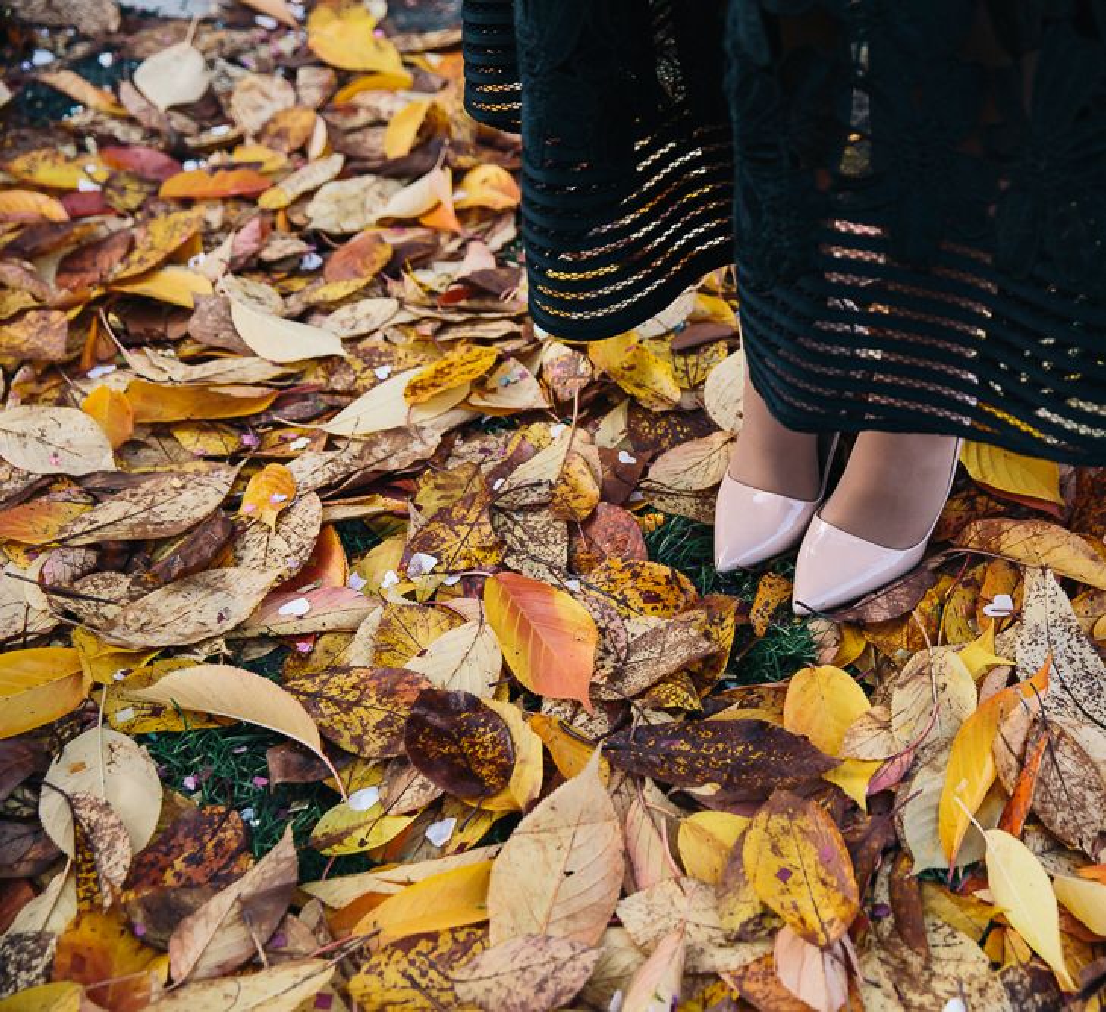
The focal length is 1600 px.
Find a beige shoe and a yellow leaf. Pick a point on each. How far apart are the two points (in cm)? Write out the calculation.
Beige shoe: at (851, 562), depth ≈ 99.5 cm
Yellow leaf: at (238, 701), depth ≈ 95.2 cm
Offset across the image ≈ 38.0 cm
Depth offset = 99.5 - 95.2 = 4.3 cm
Distance = √(offset across the image² + depth offset²) = √(38.0² + 4.3²) = 38.2 cm
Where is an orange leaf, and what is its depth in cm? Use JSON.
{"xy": [979, 759], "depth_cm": 89.9}
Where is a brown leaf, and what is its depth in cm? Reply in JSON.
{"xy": [719, 754], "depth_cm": 91.1}
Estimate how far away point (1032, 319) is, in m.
0.791
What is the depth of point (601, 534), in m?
1.065
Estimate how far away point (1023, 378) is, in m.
0.816
